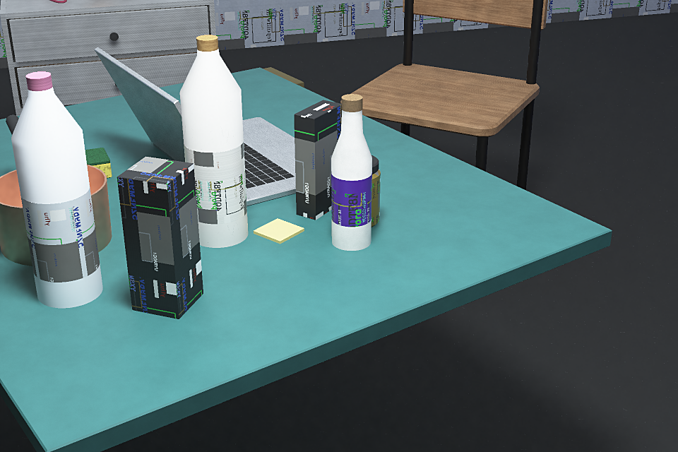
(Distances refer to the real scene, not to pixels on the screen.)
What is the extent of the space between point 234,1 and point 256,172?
3052 millimetres

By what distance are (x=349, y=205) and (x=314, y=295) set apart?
0.16 metres

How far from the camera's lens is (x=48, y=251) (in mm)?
1231

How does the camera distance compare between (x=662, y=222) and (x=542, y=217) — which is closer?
(x=542, y=217)

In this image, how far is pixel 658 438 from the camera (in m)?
1.97

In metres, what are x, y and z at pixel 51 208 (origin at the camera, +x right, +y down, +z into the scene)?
(-0.368, -0.022, 1.204)

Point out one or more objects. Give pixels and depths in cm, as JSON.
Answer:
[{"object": "box", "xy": [161, 236], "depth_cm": 119.3}]

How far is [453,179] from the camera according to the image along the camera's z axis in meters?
1.65

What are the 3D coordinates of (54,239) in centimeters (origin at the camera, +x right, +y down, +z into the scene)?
(-36.9, 1.8, 122.4)

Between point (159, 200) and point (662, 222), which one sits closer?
point (159, 200)

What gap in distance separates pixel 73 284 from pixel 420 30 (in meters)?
3.85

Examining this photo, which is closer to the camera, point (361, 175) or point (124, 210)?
point (124, 210)

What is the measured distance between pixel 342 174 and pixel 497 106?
119.7 cm

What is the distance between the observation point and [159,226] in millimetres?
1188

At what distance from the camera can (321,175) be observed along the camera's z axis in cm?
149.1

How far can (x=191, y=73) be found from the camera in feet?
4.38

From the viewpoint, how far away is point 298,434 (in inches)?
78.26

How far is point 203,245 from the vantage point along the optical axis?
1.43 metres
